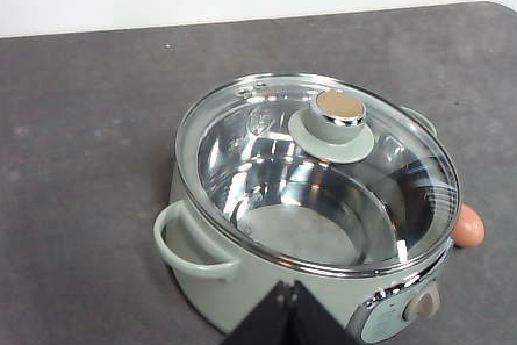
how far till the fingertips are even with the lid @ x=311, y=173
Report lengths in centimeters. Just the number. 38.9
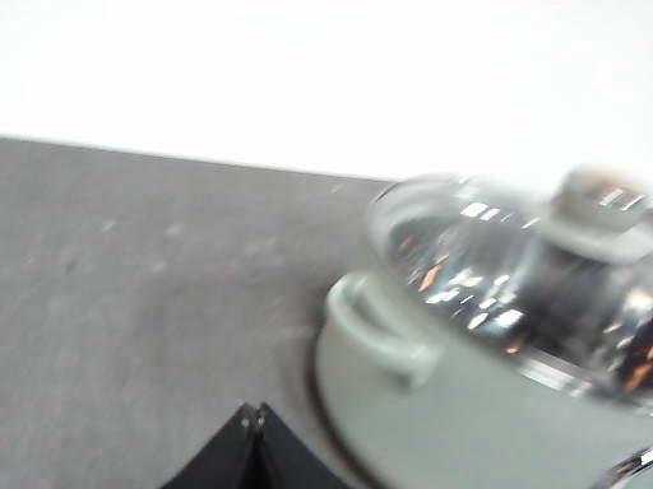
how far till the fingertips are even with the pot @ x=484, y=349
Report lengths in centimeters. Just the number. 13.6
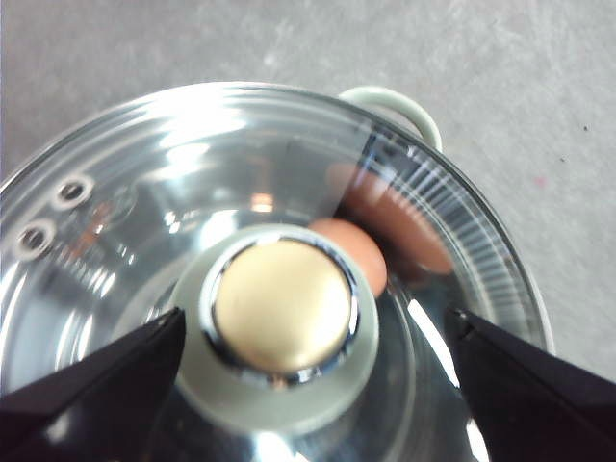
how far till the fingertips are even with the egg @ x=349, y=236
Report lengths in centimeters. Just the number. 11.8
